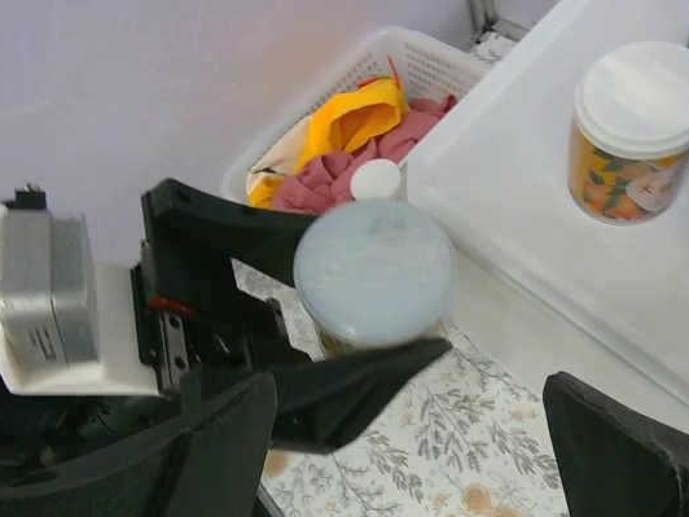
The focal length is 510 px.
Set the gripper width for the small jar seen at (648, 97): how wide is it in cm? Number only. Answer: 6.1
I'd like the distance from the camera to the small jar seen at (648, 97). (Unit: cm) Number only. Answer: 24.0
